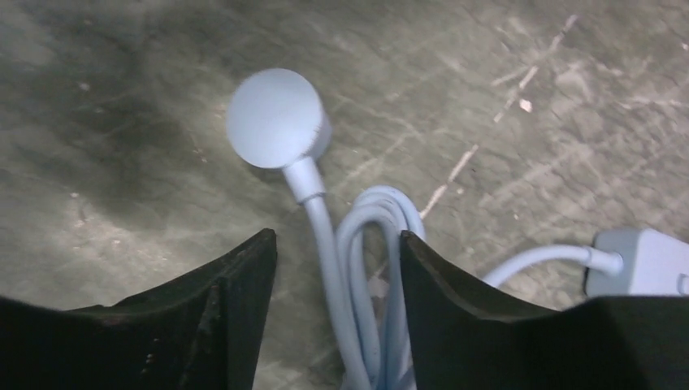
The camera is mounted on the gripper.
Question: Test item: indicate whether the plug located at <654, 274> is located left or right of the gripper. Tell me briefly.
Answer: My answer: right.

